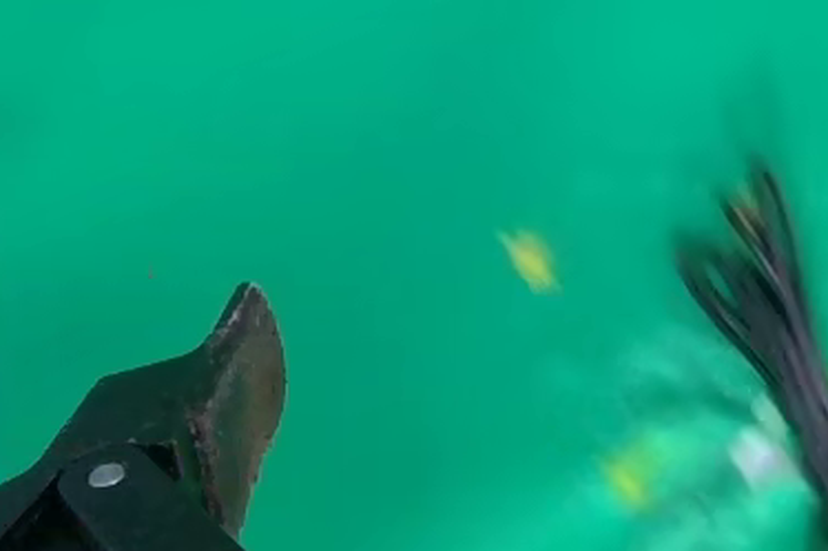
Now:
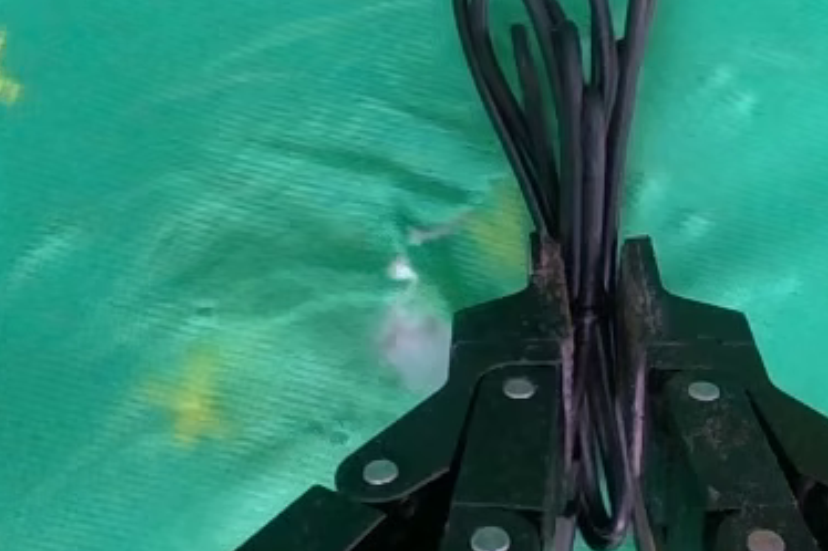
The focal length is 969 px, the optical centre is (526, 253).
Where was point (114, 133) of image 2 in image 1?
[596, 299]
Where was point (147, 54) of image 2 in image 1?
[620, 253]
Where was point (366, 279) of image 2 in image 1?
[735, 414]
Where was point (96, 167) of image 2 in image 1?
[583, 318]
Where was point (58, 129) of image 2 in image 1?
[564, 292]
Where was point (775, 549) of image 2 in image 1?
on the gripper
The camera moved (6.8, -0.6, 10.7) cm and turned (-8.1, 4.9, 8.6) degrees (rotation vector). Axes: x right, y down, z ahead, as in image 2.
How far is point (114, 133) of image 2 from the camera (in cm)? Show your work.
Same point in image 1: (596, 299)
Lens distortion: small
Corrected for the turn = (596, 299) rotated by (8.1, -4.9, -8.6) degrees = (509, 157)
Parallax in x = 509 − 114 = 395 px
Pixels from centre = 509 − 526 = -17 px
Depth = (focal length × move right − pixels from centre × move ahead) ÷ parallax = (969 × 6.8 − (-17) × 10.7) ÷ 395 = (6589.2 − (-181.9)) ÷ 395 = 6771.1 ÷ 395 = 17.1 cm
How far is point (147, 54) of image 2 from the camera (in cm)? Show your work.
Same point in image 1: (620, 253)
Lens distortion: small
Corrected for the turn = (620, 253) rotated by (8.1, -4.9, -8.6) degrees = (526, 108)
Parallax in x = 526 − 147 = 379 px
Pixels from centre = 526 − 526 = 0 px
Depth = (focal length × move right − pixels from centre × move ahead) ÷ parallax = (969 × 6.8 − 0 × 10.7) ÷ 379 = (6589.2 − 0) ÷ 379 = 6589.2 ÷ 379 = 17.4 cm
